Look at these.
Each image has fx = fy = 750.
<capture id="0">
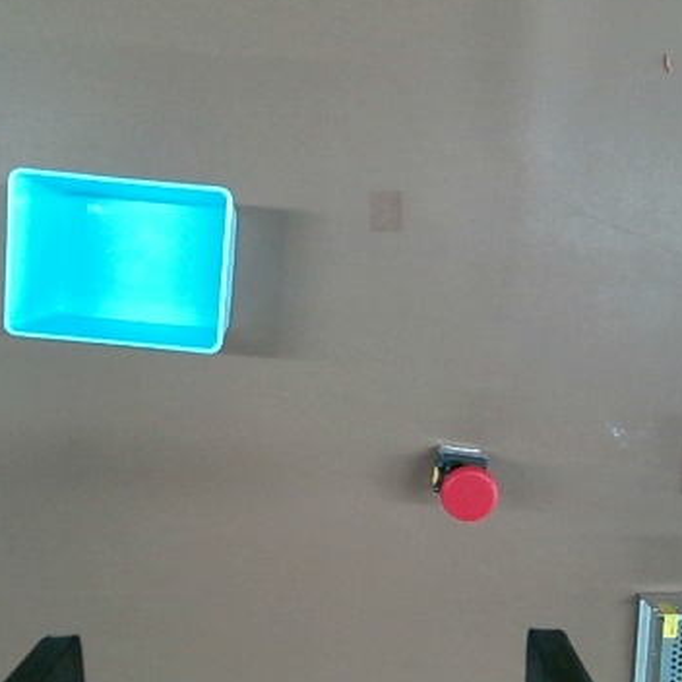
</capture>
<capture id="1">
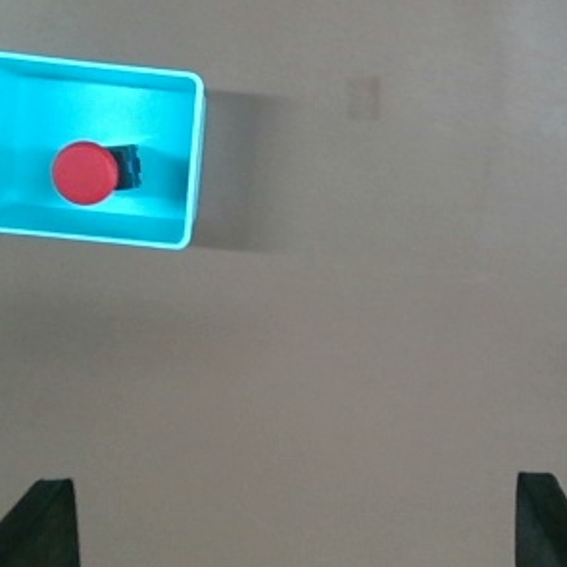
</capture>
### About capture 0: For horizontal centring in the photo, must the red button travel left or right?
left

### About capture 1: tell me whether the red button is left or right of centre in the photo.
left

